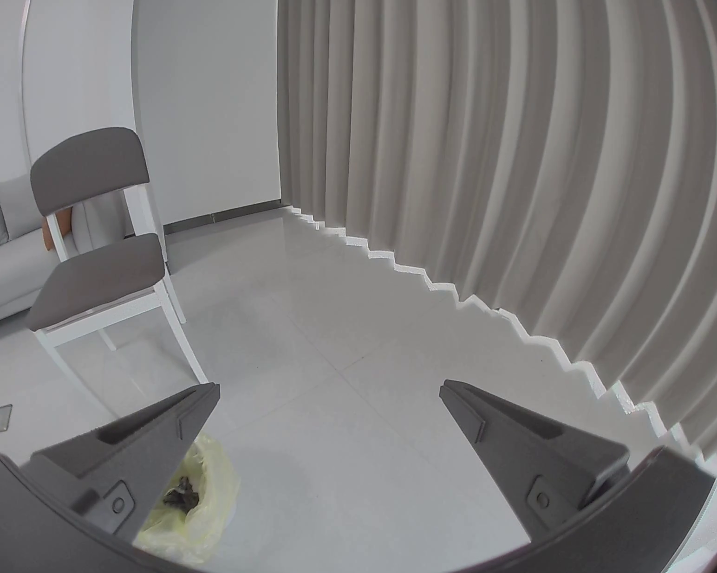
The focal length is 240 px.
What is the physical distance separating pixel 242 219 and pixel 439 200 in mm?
1714

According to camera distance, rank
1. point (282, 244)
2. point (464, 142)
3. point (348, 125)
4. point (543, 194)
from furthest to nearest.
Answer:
point (282, 244) → point (348, 125) → point (464, 142) → point (543, 194)

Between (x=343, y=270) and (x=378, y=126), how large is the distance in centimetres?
82.0

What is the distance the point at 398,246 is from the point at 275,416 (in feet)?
3.47

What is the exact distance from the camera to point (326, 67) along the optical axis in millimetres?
1219

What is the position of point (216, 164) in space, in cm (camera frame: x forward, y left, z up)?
(165.1, 117.6, 102.1)

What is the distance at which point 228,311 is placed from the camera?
99.4cm

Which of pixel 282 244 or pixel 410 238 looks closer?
pixel 410 238

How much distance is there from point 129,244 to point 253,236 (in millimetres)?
1194

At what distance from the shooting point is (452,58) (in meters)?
0.78

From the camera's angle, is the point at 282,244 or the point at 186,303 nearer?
the point at 186,303

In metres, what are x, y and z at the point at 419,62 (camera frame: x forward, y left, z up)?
(0.822, -0.311, 0.996)

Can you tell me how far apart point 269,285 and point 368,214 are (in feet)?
2.58

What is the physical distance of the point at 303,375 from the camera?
0.78m

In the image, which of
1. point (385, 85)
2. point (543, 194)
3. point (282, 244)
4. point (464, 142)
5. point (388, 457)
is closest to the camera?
point (388, 457)

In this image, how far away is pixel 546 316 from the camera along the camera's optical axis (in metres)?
0.89

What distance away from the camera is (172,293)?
79.7cm

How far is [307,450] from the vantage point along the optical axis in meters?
0.58

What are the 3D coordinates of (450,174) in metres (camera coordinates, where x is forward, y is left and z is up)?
(0.985, -0.421, 0.487)

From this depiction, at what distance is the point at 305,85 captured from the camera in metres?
1.40

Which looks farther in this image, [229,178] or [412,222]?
[229,178]

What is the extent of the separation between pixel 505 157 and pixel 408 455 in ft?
3.46

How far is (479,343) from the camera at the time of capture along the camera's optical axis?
3.136 ft
